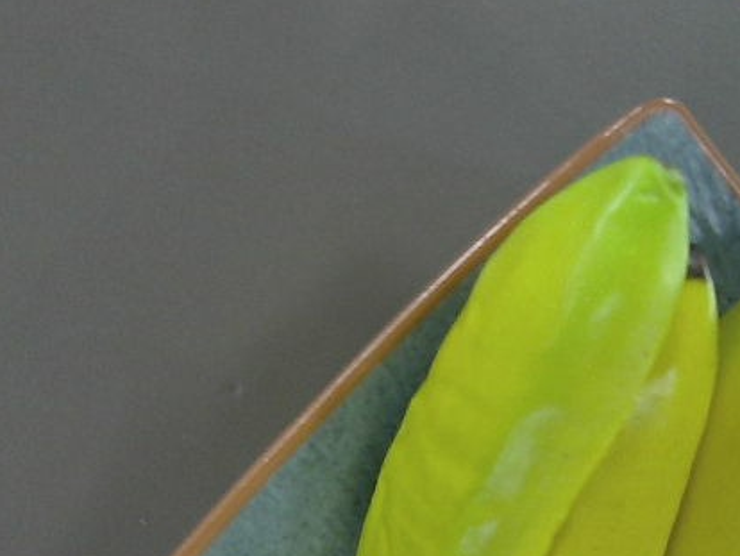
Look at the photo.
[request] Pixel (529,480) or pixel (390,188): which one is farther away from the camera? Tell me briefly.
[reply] Pixel (390,188) is farther.
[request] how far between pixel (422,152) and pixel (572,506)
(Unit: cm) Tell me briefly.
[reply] Around 11.6 cm, point to point.
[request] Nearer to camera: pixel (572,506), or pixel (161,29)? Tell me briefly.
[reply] Should be pixel (572,506).
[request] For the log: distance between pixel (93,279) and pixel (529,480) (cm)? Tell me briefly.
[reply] About 13.0 cm.
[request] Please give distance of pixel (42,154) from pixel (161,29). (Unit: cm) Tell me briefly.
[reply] Best guess: 4.5 cm.
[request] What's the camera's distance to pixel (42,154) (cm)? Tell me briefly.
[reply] Maybe 21.8 cm.
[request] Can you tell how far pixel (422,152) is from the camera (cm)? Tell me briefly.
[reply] Maybe 24.2 cm.
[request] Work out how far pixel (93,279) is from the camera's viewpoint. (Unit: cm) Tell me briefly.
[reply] The camera is 22.2 cm from pixel (93,279).
